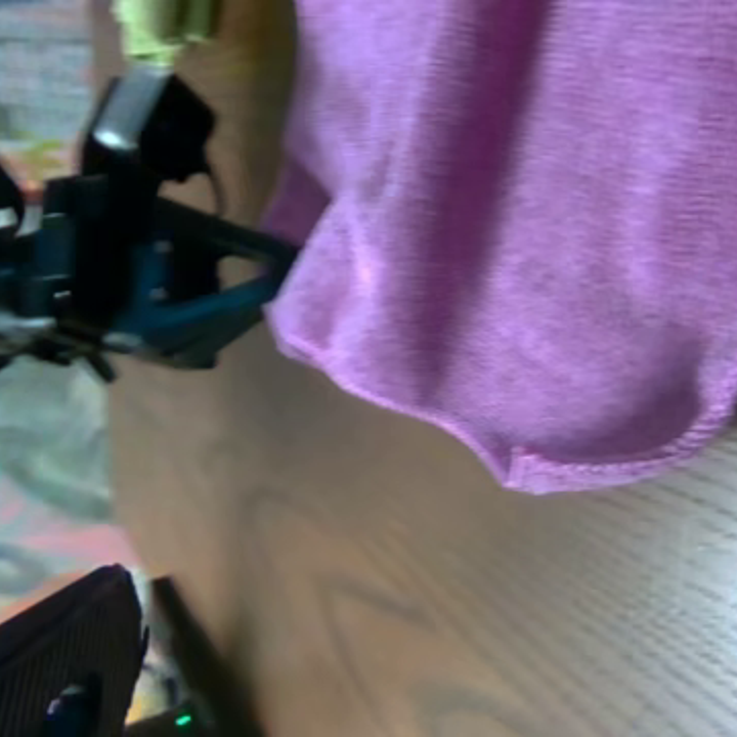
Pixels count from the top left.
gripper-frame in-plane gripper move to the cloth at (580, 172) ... Right by 3.9 cm; up by 4.5 cm.
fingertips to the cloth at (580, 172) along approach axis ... 11.0 cm.
